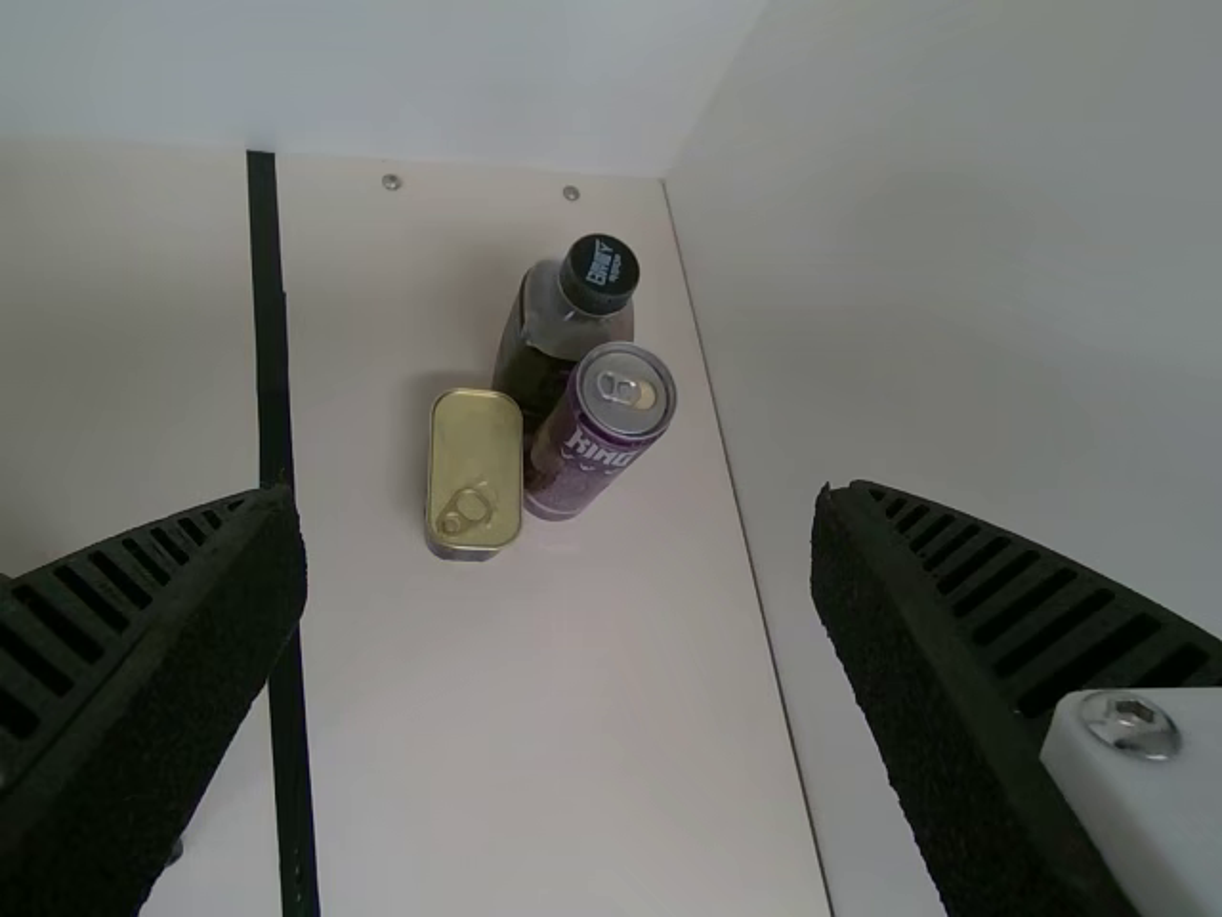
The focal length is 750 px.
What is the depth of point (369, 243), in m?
0.533
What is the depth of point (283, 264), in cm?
50.8
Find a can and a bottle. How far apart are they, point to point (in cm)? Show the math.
Can: at (613, 411), depth ≈ 37.6 cm
Bottle: at (569, 310), depth ≈ 40.1 cm
Gap in the image plane ≈ 6.0 cm
Depth gap = 40.1 − 37.6 = 2.5 cm
Distance = √(gap in the image plane² + depth gap²) = √(6.0² + 2.5²) = 6.5 cm
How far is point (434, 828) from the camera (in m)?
0.419
